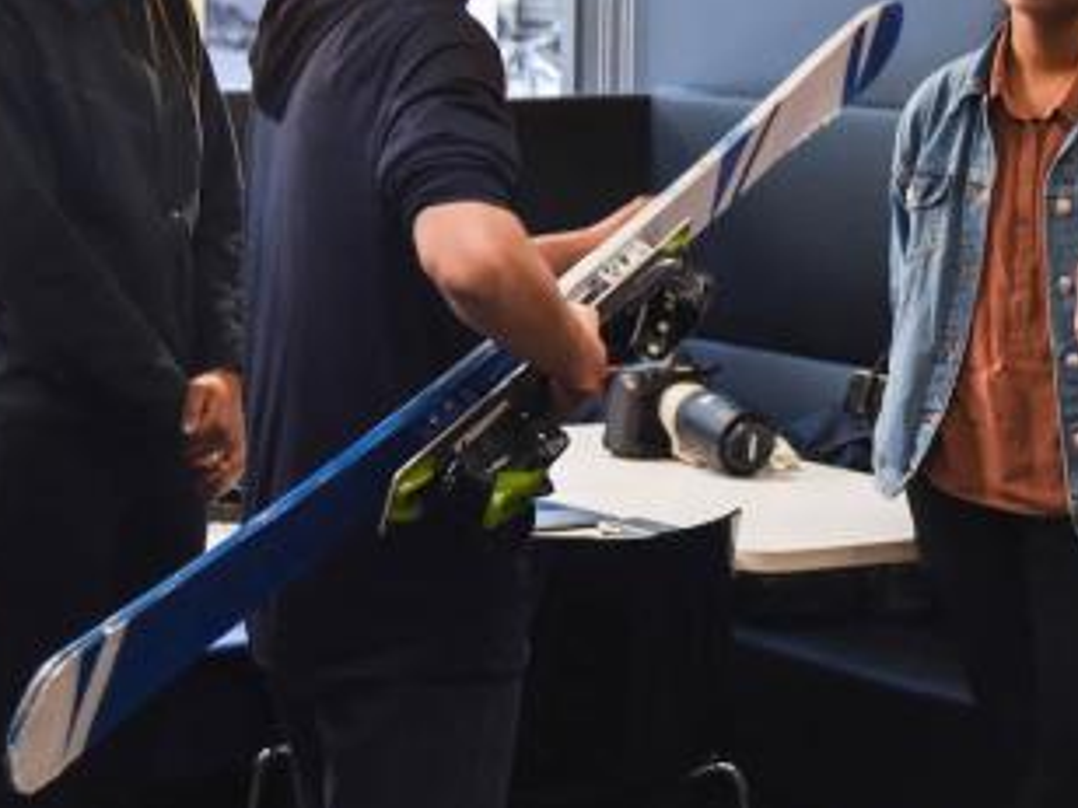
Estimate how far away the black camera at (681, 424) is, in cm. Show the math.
Edges: (605, 410), (781, 439)
Real span ≈ 25.4 cm
Span in pixels = √((781 − 605)² + (439 − 410)²) = 178 px
Focal length ≈ 2650 px
Depth = focal length × real span ÷ span in pixels = 2650 × 25.4 ÷ 178 = 378.1 cm
